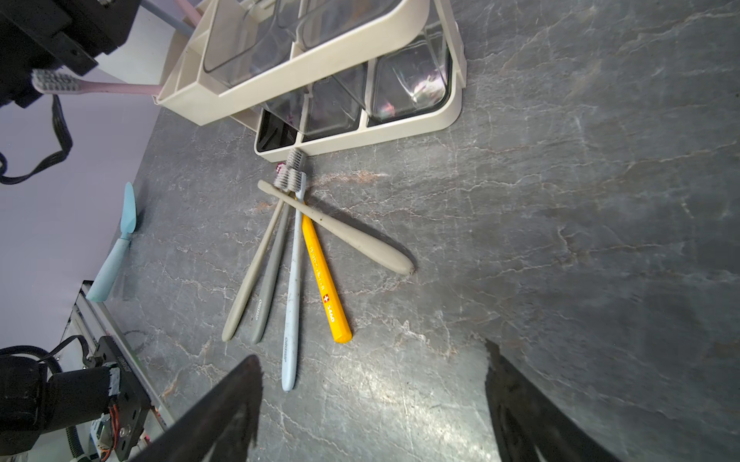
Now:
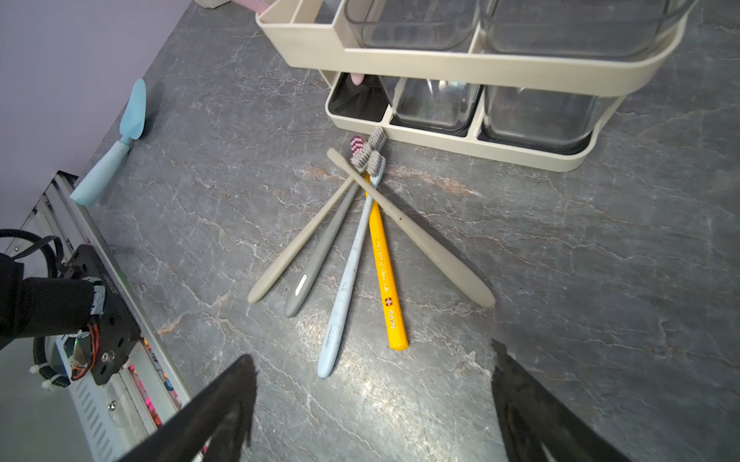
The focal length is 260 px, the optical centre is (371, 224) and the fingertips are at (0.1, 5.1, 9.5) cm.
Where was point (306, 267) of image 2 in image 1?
[261, 292]
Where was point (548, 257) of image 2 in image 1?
[450, 208]
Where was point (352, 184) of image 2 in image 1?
[283, 206]
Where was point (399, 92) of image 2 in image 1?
[305, 114]
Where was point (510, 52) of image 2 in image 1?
[317, 44]
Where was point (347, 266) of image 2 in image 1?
[290, 278]
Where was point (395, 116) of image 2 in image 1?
[304, 135]
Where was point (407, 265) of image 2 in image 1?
[341, 259]
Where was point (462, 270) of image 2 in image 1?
[380, 247]
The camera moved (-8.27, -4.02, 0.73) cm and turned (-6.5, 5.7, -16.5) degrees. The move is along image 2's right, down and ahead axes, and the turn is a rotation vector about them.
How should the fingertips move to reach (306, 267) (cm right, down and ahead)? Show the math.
Match in image 1: (261, 292)
Lens distortion: small
Without the rotation = (261, 292) rotated by (6.5, -5.7, 16.5) degrees = (220, 226)
Parallax in x = 220 - 306 = -86 px
Pixels from centre = 220 - 371 = -151 px
Depth = (focal length * move right - pixels from centre * move ahead) / parallax = (260 * (-8.27) - (-151) * 0.73) / (-86) = (-2150.2 - (-110.23)) / (-86) = -2039.97 / (-86) = 23.7 cm
Right of the camera: about -5.9 cm
Down from the camera: about 3.7 cm
Offset = (right, down, depth) - fingertips = (-5.9, 3.7, 23.7) - (0.1, 5.1, 9.5) = (-6.0, -1.4, 14.2) cm
Is that point where the fingertips would close? no
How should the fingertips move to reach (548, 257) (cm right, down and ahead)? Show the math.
Match in image 1: (450, 208)
Lens distortion: small
Without the rotation = (450, 208) rotated by (6.5, -5.7, 16.5) degrees = (429, 198)
Parallax in x = 429 - 548 = -119 px
Pixels from centre = 429 - 371 = 58 px
Depth = (focal length * move right - pixels from centre * move ahead) / parallax = (260 * (-8.27) - 58 * 0.73) / (-119) = (-2150.2 - 42.34) / (-119) = -2192.54 / (-119) = 18.4 cm
Right of the camera = (x - centre x) * depth / focal length = (548 - 371) * 18.4 / 260 = 12.5 cm
Down from the camera = (y - centre y) * depth / focal length = (257 - 224) * 18.4 / 260 = 2.3 cm
Offset = (right, down, depth) - fingertips = (12.5, 2.3, 18.4) - (0.1, 5.1, 9.5) = (12.4, -2.8, 8.9) cm
Is that point where the fingertips would close? no
